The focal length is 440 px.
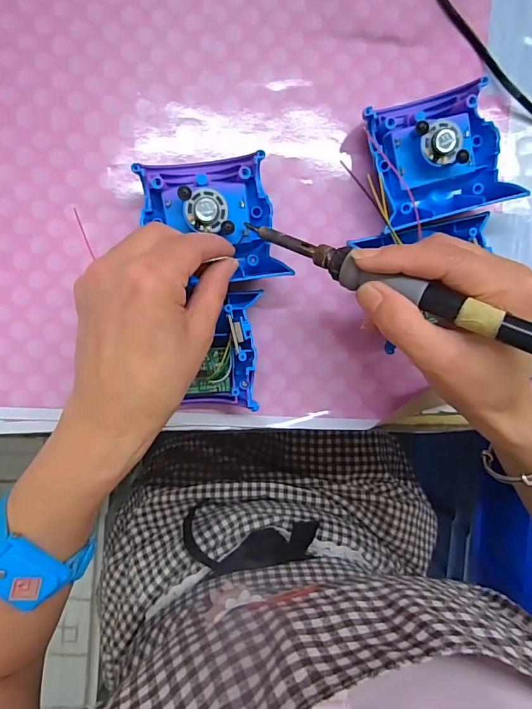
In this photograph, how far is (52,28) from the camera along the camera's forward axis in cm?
29.5

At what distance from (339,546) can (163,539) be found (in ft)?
0.59

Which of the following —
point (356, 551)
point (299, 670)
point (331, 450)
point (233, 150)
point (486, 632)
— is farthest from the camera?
point (331, 450)

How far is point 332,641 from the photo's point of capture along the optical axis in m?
0.21

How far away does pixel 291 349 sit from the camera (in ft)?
1.05

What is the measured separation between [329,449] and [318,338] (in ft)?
0.69

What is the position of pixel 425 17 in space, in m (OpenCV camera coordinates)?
(0.113, -0.238, 0.311)

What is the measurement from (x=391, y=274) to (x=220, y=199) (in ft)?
0.38

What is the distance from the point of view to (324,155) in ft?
1.02

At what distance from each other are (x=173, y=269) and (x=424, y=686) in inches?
9.14

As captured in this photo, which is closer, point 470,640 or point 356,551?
point 470,640

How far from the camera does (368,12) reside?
1.010 feet

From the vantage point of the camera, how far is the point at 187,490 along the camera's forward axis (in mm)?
482

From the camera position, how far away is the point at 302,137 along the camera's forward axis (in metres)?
0.31

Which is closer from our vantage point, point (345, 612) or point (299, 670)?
point (299, 670)

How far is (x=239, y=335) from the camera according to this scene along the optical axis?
0.28m

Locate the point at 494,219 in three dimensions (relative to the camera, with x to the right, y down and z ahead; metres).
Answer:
(0.168, -0.099, 0.323)

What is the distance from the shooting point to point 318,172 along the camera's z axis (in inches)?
12.31

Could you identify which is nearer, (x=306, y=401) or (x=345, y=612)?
(x=345, y=612)

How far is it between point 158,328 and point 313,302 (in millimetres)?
140

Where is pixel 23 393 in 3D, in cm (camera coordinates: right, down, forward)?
(-16.8, 2.7, 30.4)

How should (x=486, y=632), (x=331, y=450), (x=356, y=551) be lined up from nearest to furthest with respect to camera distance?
1. (x=486, y=632)
2. (x=356, y=551)
3. (x=331, y=450)

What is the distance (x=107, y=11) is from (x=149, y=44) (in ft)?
0.11
